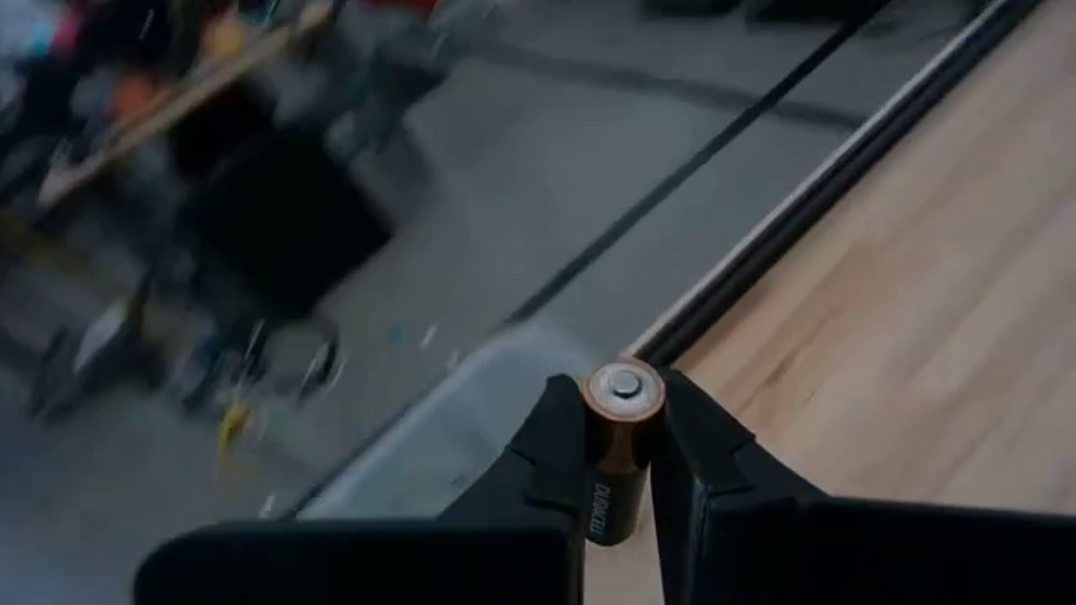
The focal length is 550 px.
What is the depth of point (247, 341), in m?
2.197
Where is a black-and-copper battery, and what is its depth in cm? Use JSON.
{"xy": [622, 387], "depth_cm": 9.3}
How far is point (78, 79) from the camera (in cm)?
208.8
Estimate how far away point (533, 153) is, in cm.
243.7
